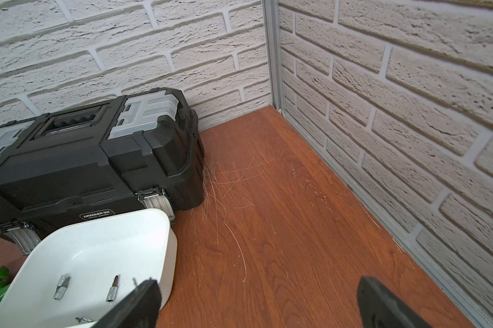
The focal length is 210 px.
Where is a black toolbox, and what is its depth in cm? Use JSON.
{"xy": [100, 160], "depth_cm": 32.6}
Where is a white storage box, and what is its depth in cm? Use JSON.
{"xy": [125, 246], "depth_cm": 40.2}
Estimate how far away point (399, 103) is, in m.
0.303
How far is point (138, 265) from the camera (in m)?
0.377
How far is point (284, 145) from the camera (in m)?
0.536
